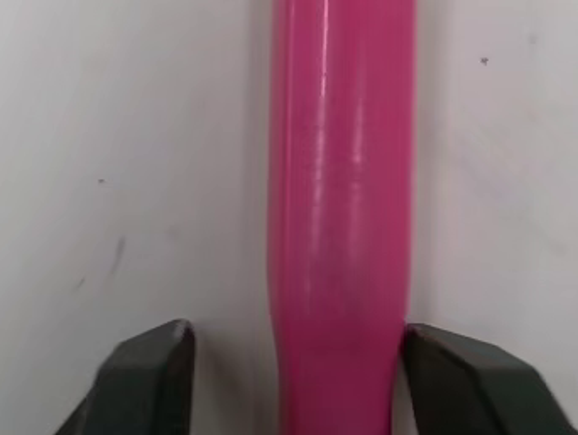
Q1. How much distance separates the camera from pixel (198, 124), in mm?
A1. Pixel (198, 124) sits about 108 mm away.

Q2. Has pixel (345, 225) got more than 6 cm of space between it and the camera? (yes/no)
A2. yes

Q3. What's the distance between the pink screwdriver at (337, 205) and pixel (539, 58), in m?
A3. Roughly 0.044 m in a straight line.

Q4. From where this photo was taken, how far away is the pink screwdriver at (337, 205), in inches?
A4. Around 3.8 in.

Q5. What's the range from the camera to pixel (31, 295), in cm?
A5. 10.6 cm.

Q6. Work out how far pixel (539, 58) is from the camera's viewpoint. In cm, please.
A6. Looks like 11.2 cm.

